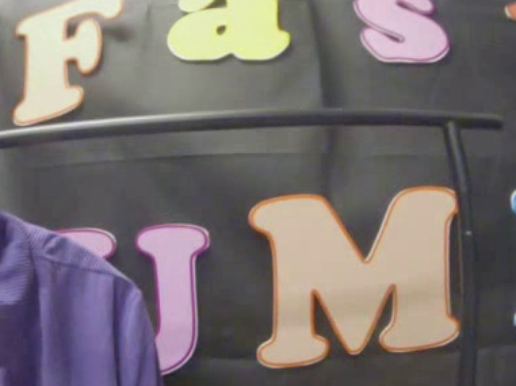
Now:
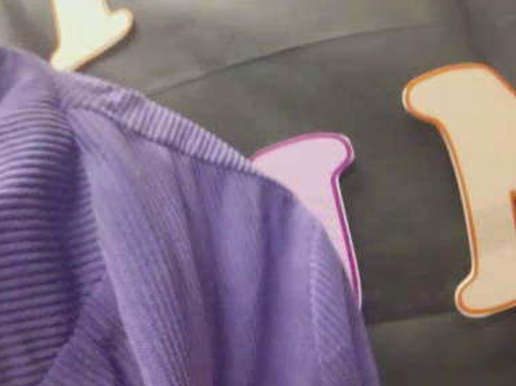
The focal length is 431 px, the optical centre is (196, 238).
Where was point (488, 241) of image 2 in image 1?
[287, 320]
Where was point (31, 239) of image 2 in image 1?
[8, 326]
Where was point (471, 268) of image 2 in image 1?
[272, 335]
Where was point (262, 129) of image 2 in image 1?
[150, 211]
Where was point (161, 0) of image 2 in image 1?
[108, 83]
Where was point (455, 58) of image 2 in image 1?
[302, 188]
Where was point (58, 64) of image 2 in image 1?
[20, 120]
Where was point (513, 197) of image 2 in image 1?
[314, 294]
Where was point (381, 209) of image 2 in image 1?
[221, 283]
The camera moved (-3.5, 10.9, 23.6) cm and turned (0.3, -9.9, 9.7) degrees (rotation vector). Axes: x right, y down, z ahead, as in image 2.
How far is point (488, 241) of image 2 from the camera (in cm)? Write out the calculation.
Same point in image 1: (287, 320)
Lens distortion: too large to triangulate
Estimated depth ≈ 38.8 cm
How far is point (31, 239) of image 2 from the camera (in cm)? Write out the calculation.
Same point in image 1: (8, 326)
Lens distortion: too large to triangulate
Estimated depth ≈ 12.3 cm
